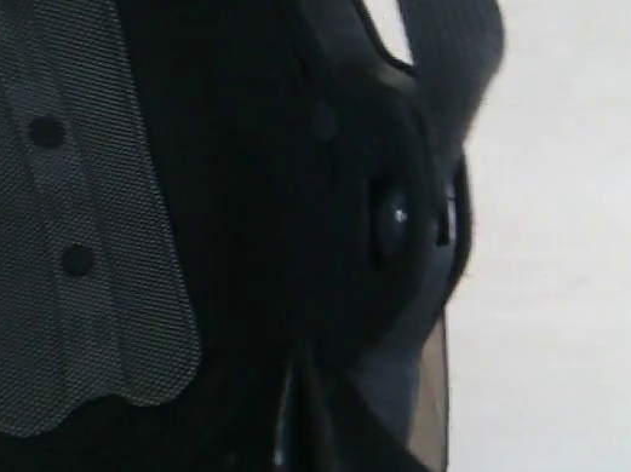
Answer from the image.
[INFO] the surface at (512, 281) distance from viewpoint (metres): 0.276
[INFO] nearer item, the surface at (512, 427) vs the surface at (26, 53): surface at (26, 53)
[INFO] the surface at (615, 45) depth beyond the surface at (179, 276) (metres): 0.072
